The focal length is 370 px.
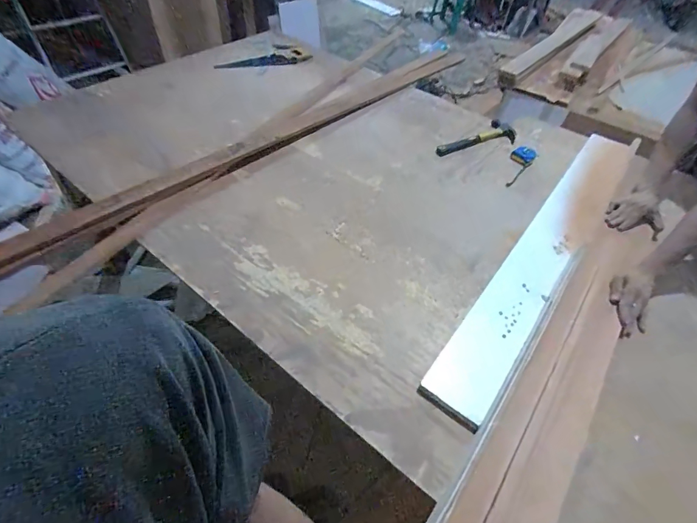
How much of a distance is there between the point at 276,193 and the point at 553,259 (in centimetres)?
76.1

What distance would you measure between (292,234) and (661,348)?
87.2 cm

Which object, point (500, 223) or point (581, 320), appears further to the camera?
point (500, 223)

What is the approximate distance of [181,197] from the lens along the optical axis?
1.019 metres

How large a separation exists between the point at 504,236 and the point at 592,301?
0.861ft

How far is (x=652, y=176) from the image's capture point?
1.131 metres

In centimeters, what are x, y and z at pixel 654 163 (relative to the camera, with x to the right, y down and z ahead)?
(95.2, -30.4, 116.1)

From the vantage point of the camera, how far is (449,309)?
847mm

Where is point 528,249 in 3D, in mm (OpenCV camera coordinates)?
(466, -32, 966)

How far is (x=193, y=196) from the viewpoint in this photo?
1040 mm

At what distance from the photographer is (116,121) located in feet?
4.694

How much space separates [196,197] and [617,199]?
118.8 centimetres

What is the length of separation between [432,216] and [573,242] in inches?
14.57

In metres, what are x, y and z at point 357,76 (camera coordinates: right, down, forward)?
(0.040, -0.778, 1.568)

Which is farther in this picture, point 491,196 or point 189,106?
point 189,106

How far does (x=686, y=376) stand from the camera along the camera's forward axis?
75.6cm

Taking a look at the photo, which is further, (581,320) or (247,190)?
(247,190)

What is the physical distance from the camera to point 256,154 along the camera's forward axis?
1.166m

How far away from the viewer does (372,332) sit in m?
0.797

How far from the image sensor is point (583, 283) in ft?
2.914

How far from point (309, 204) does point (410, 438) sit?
2.155 ft

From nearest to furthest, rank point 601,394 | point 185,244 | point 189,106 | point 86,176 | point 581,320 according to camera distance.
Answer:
point 601,394 < point 581,320 < point 185,244 < point 86,176 < point 189,106

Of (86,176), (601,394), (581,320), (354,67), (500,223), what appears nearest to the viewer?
(601,394)
